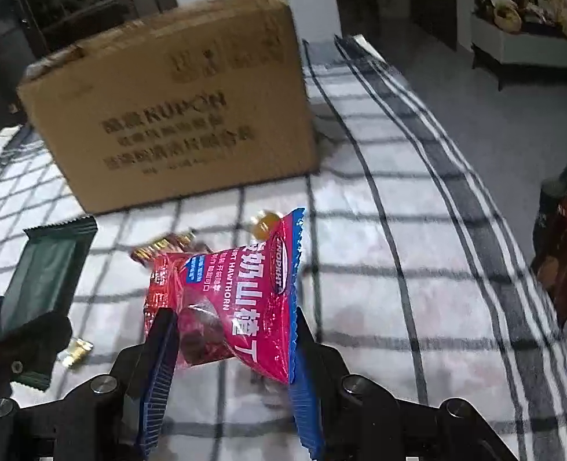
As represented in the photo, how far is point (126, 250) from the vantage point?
0.960 ft

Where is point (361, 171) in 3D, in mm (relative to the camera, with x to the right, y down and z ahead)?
(71, -52, 316)

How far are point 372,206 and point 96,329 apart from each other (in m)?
0.238

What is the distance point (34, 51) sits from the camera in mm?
1226

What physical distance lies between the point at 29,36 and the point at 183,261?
1766mm

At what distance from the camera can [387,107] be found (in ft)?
1.283

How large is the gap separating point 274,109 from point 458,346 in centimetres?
21.5

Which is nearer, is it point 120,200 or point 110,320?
point 110,320

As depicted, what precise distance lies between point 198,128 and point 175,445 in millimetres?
232

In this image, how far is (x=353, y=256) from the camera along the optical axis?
0.255 meters

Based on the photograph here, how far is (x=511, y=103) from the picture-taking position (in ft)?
5.545

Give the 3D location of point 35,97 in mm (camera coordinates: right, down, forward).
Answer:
(-202, -112, 228)

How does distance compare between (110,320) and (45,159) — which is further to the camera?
(45,159)

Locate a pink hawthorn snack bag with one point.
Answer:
(237, 295)

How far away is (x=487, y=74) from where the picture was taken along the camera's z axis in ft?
6.435

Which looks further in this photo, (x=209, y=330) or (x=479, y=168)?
(x=479, y=168)

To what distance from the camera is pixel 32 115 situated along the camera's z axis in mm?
239

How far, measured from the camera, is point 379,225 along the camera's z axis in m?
0.271
